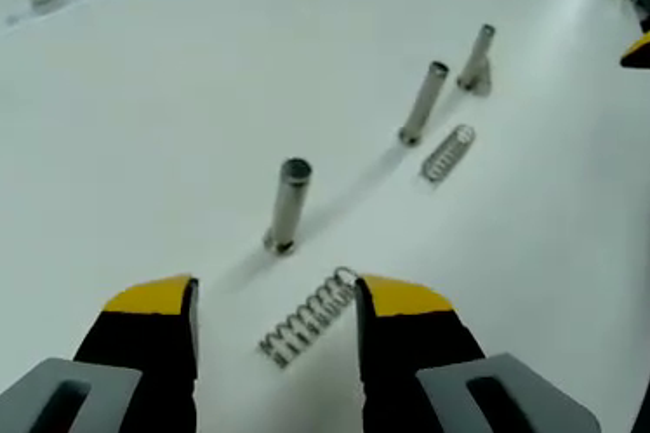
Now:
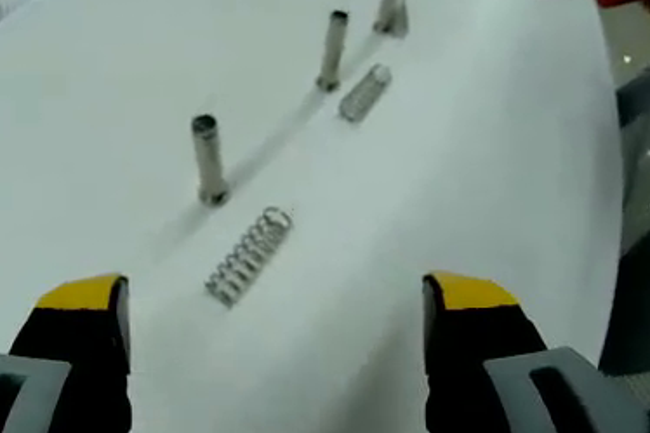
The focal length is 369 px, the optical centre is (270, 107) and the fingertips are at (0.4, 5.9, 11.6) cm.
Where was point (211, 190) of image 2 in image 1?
[279, 238]
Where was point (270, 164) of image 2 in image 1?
[345, 217]
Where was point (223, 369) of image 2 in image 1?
out of view
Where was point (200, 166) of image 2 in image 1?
[277, 211]
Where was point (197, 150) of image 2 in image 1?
[280, 195]
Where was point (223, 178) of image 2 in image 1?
[296, 228]
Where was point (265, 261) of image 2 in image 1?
[330, 326]
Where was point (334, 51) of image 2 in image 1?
[426, 104]
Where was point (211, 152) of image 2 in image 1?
[296, 200]
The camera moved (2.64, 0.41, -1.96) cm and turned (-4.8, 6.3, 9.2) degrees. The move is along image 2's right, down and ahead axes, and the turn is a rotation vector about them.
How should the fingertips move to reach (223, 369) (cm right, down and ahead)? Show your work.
Match in image 1: out of view, so can't triangulate
Depth by eye ≈ 13.2 cm
Right of the camera ≈ -2.1 cm
Down from the camera ≈ 11.5 cm
Offset = (right, down, depth) − fingertips = (-2.1, 11.5, 13.2) − (0.4, 5.9, 11.6) = (-2.5, 5.6, 1.6) cm
Would the fingertips close on that exact spot? no
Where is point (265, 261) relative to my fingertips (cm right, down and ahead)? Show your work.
Match in image 1: (330, 326)
Lens distortion: too large to triangulate
Depth by eye ≈ 17.1 cm
Right of the camera ≈ -0.2 cm
Down from the camera ≈ 7.6 cm
Offset = (right, down, depth) − fingertips = (-0.2, 7.6, 17.1) − (0.4, 5.9, 11.6) = (-0.6, 1.7, 5.5) cm
Would the fingertips close on that exact spot? no
